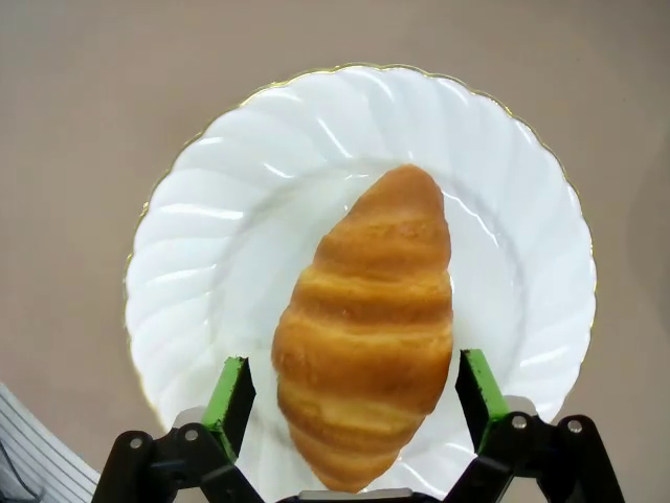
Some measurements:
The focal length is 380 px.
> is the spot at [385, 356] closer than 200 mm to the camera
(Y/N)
Y
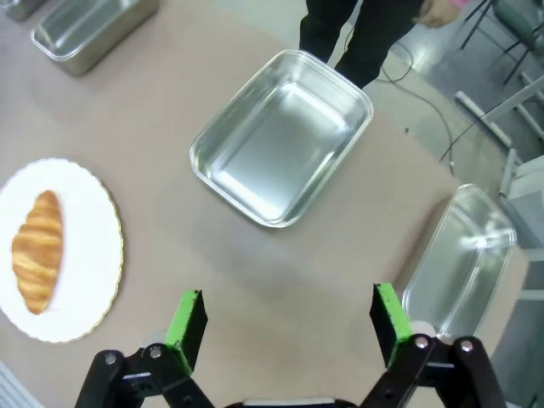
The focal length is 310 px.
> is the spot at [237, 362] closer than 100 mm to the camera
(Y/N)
N
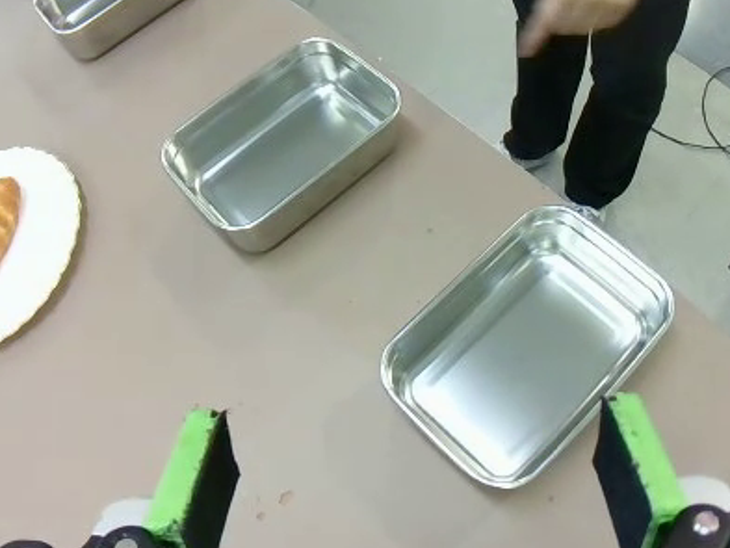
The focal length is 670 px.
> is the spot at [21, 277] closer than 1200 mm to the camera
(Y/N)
Y
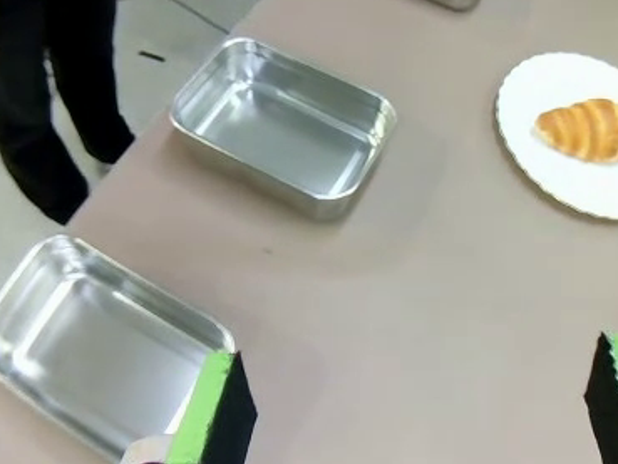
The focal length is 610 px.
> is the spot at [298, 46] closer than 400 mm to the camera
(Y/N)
N
